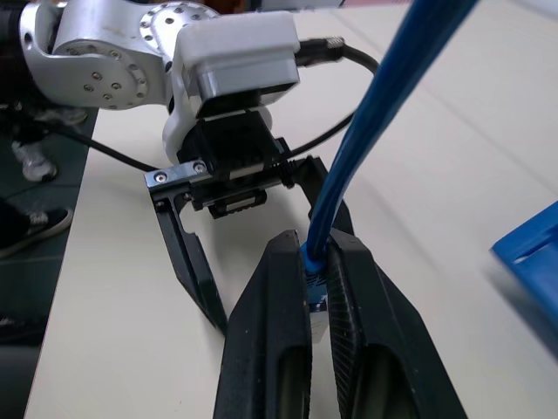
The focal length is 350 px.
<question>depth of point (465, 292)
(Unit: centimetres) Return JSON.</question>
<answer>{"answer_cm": 21.3}</answer>
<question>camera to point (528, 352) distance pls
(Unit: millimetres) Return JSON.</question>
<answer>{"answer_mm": 189}</answer>
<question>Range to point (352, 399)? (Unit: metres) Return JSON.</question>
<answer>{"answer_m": 0.065}</answer>
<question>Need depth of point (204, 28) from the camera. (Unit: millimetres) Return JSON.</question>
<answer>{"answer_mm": 118}</answer>
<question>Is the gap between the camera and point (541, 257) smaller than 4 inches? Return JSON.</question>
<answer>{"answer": false}</answer>
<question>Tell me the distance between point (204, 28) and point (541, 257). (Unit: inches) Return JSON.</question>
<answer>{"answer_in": 8.1}</answer>
